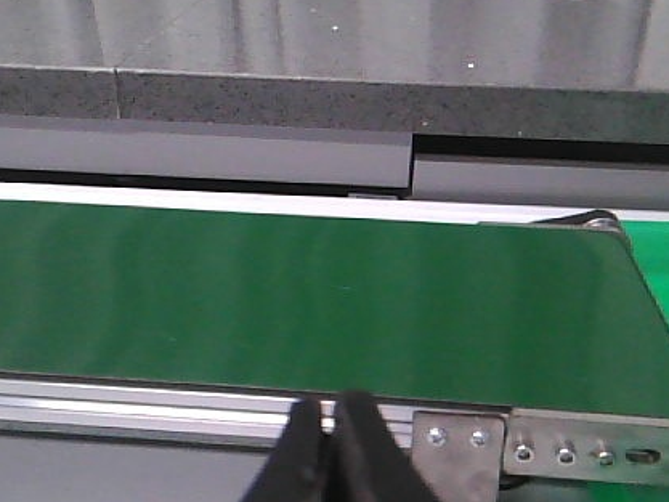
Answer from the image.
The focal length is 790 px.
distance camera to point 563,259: 0.389m.
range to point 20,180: 0.632m.
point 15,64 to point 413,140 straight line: 0.297m.
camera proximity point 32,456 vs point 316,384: Point 316,384.
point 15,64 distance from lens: 0.575m.
